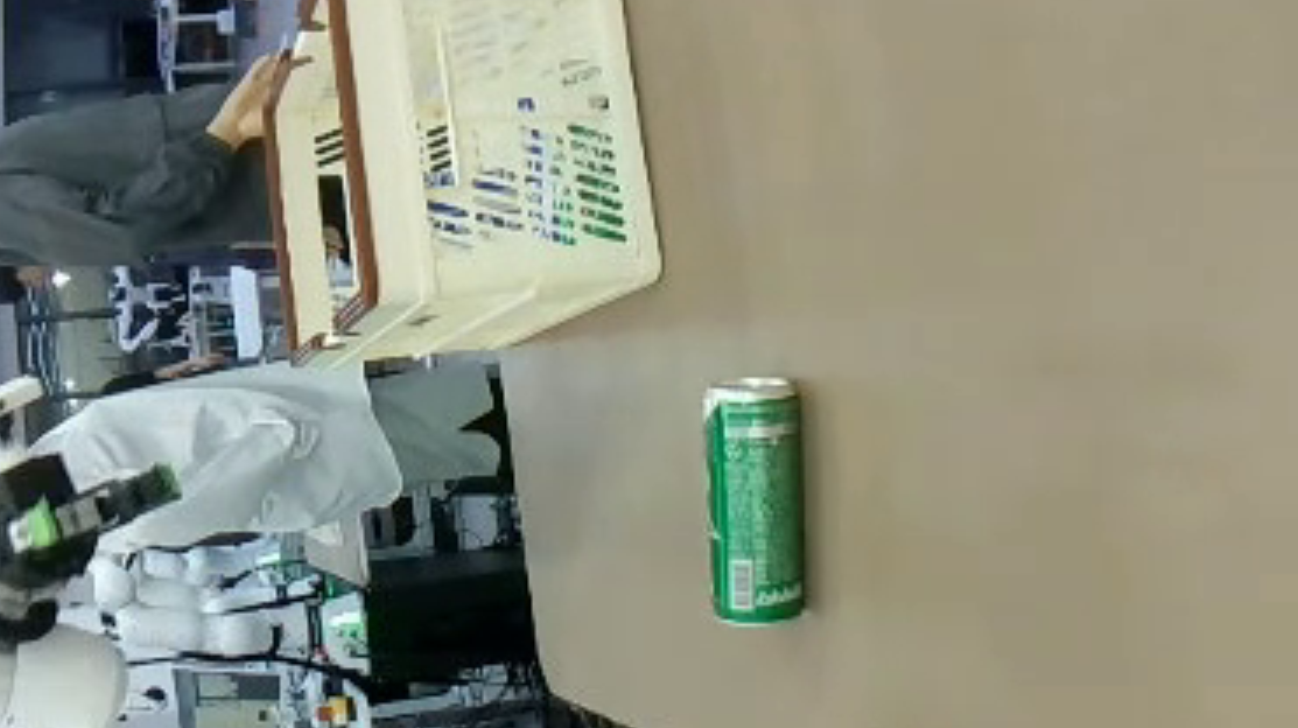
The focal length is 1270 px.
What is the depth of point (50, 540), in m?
0.84
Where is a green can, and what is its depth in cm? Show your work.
Location: (753, 418)
Opposite edges: (750, 379), (759, 624)
Size in the image = √((759 - 750)² + (624 - 379)²) = 245 px
Actual size ≈ 13.2 cm
Depth = focal length · actual size / size in the image = 1270 · 13.2 / 245 = 68.4 cm
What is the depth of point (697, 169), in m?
0.76
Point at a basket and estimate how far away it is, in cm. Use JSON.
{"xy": [449, 103], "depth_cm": 78.9}
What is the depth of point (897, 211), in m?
0.58
